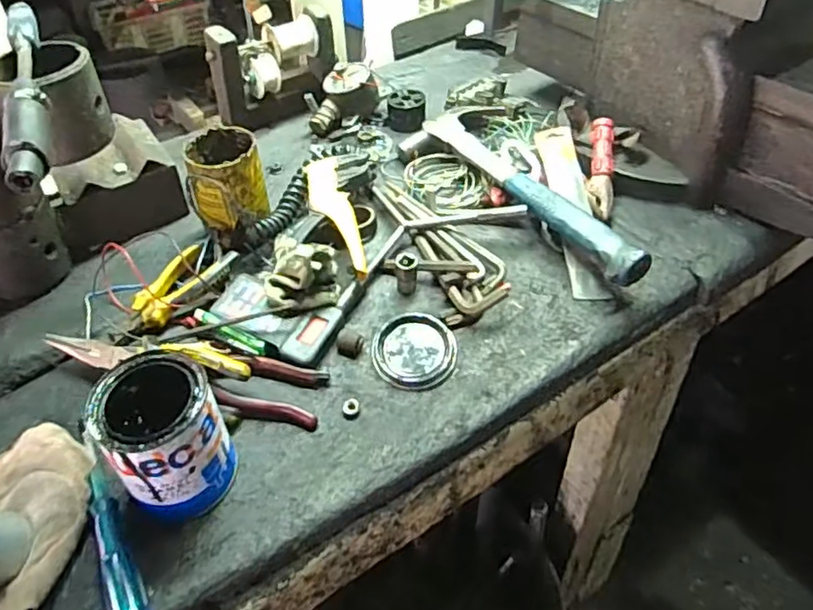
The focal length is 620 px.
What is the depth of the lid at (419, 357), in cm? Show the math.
Edge pixels: (370, 352), (457, 352)
Physical size across the view ≈ 8.0 cm
Apparent size = 457 − 370 = 87 px
Depth = focal length × physical size ÷ apparent size = 620 × 8.0 ÷ 87 = 57.0 cm
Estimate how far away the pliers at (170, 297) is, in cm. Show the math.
Edge pixels: (122, 339), (232, 250)
Physical size across the view ≈ 13.9 cm
Apparent size = √((232 − 122)² + (339 − 250)²) = 141 px
Depth = focal length × physical size ÷ apparent size = 620 × 13.9 ÷ 141 = 61.1 cm
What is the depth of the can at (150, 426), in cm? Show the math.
Edge pixels: (116, 366), (217, 505)
Physical size across the view ≈ 13.0 cm
Apparent size = √((217 − 116)² + (505 − 366)²) = 172 px
Depth = focal length × physical size ÷ apparent size = 620 × 13.0 ÷ 172 = 46.9 cm
